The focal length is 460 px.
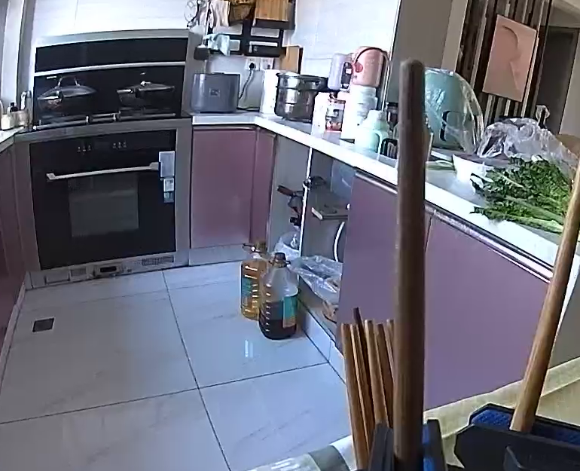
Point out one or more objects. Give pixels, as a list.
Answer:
- dark brown chopstick (409, 283)
- lighter bamboo chopstick (551, 313)

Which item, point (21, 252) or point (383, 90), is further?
point (21, 252)

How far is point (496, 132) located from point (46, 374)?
5.622ft

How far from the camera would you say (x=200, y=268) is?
242.6 centimetres

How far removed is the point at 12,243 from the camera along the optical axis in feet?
6.441

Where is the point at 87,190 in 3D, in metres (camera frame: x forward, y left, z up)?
(2.109, 0.997, 0.250)

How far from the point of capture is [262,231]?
94.91 inches

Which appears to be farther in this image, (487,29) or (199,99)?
(487,29)

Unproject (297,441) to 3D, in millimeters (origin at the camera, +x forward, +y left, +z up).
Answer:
(1308, -6, -616)

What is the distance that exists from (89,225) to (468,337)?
189.3 cm

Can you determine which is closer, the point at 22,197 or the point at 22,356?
the point at 22,356

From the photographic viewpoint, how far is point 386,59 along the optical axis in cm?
170.3

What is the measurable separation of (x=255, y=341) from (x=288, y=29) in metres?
1.888

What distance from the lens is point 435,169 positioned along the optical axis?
1.206 metres

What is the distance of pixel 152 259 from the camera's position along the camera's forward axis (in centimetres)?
235.6

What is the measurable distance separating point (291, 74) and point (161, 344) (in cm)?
127.2

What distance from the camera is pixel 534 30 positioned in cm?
327.5

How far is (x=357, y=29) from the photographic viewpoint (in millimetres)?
1960
